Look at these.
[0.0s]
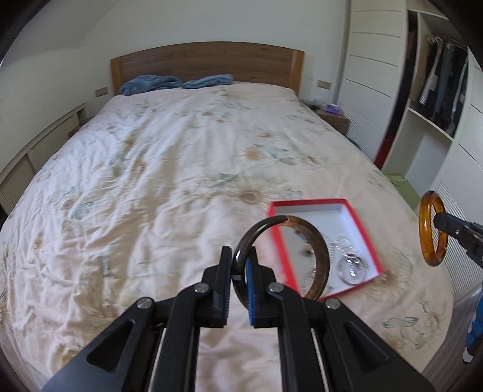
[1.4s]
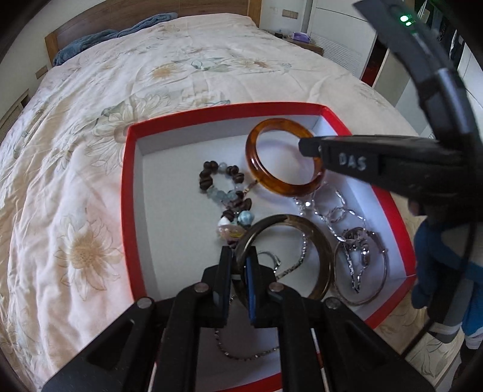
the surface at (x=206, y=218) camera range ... 5.4 in
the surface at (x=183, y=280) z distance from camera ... 4.5 in
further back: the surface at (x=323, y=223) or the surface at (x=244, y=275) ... the surface at (x=323, y=223)
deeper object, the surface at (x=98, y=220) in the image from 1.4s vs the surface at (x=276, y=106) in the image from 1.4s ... the surface at (x=276, y=106) in the image from 1.4s
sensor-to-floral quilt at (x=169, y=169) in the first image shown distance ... 19.2 in
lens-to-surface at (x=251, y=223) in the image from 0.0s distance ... 15.0 in
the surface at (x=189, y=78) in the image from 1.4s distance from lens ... 10.0 in
